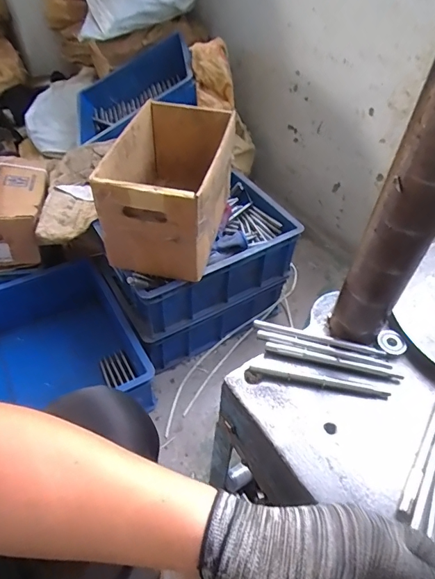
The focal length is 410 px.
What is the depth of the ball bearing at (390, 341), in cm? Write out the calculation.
Opposite edges: (376, 343), (406, 343)
Real span ~ 3.6 cm
Apparent span = 406 - 376 = 30 px
Distance = focal length * real span / apparent span = 410 * 3.6 / 30 = 49.2 cm
